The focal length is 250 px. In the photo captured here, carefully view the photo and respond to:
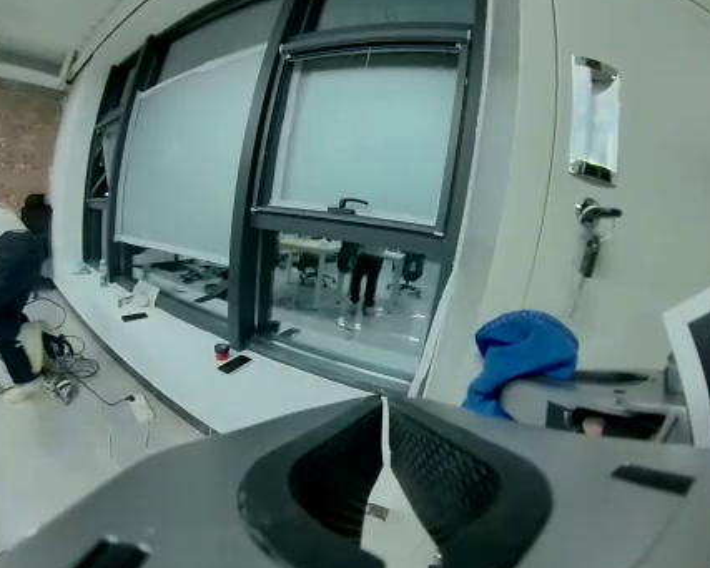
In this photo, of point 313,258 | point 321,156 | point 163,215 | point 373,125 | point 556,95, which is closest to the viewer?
point 556,95

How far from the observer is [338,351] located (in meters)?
1.26

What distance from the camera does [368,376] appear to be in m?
1.11

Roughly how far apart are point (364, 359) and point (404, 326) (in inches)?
10.08

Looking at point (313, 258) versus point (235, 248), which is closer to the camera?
point (235, 248)

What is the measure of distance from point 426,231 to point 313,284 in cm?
74.3

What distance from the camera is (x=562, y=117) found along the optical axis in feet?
0.40

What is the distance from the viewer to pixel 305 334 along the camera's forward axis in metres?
1.40

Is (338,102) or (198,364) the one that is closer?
(338,102)

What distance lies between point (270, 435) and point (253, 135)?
1.24 m

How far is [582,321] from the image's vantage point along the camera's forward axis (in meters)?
0.14

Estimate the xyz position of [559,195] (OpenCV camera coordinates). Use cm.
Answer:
(14.3, -6.2, 13.6)

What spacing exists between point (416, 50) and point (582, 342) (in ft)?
3.68

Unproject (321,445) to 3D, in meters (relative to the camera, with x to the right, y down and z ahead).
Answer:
(-0.011, 0.051, 0.072)

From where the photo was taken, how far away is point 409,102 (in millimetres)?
828

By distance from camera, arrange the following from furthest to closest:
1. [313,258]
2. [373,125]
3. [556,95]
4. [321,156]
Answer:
[313,258] → [321,156] → [373,125] → [556,95]

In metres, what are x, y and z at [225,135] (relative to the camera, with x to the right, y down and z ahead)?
(-0.716, -0.788, 1.165)

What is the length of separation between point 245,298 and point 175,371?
0.51 meters

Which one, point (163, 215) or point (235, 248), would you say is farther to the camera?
point (163, 215)

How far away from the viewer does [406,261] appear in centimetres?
102.7

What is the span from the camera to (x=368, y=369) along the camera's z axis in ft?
3.76

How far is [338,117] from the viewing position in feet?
3.11

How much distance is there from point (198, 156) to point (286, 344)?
3.897ft
